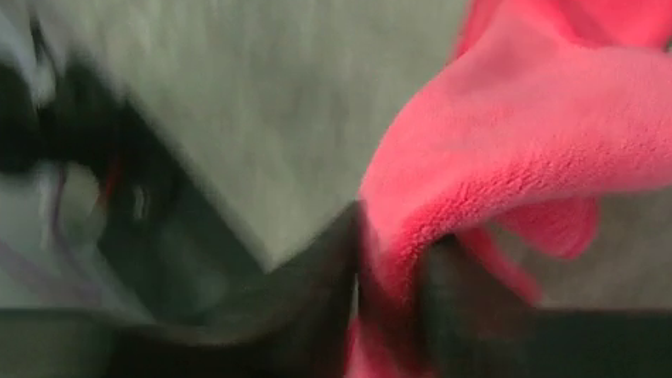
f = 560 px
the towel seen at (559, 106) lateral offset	right 4cm
